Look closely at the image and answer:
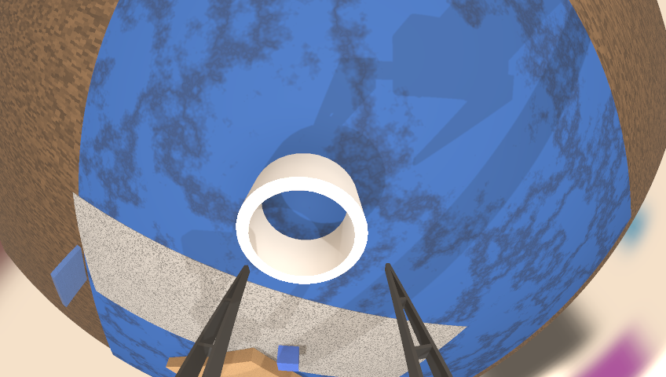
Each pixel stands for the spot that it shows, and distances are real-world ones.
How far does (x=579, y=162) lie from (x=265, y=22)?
1.287 ft

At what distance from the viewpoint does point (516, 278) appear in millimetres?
291

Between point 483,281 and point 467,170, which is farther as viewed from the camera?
point 483,281

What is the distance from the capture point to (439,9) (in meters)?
0.145

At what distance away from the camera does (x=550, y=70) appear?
6.38 inches

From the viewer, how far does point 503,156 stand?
0.663 ft

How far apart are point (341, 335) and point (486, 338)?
331 millimetres

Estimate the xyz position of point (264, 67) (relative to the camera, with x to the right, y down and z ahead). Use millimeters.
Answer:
(-51, -89, 162)

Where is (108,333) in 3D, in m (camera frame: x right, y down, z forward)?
(-0.545, 0.352, 0.344)

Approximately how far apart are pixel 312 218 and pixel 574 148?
1.089ft

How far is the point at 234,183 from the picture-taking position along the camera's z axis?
0.657 ft

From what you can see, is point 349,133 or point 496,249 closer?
point 349,133

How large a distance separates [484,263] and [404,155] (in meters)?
0.195

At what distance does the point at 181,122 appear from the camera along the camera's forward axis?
0.570 ft

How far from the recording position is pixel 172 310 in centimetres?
27.9

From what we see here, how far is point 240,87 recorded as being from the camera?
0.167m

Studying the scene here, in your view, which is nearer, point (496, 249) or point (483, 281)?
point (496, 249)
